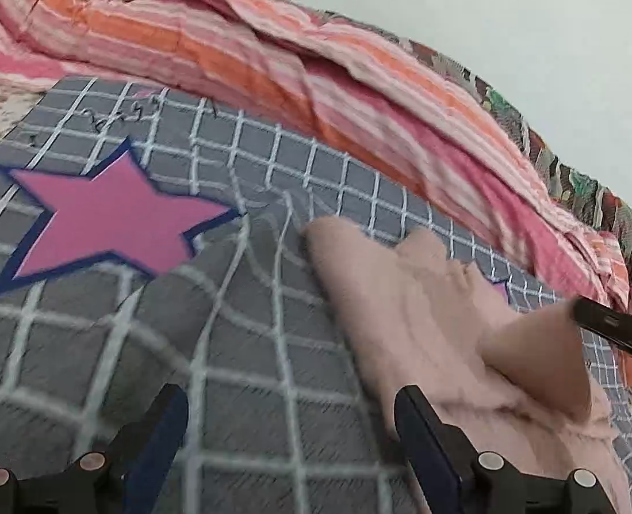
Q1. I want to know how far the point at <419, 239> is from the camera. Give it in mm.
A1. 372 millimetres

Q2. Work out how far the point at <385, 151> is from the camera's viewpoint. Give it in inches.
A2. 17.8 inches

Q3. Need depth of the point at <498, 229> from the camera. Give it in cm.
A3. 50.6 centimetres

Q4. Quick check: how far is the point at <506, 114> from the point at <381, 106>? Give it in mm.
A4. 340 millimetres

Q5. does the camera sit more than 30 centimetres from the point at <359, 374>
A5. No

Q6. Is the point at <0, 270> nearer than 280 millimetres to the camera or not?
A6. Yes

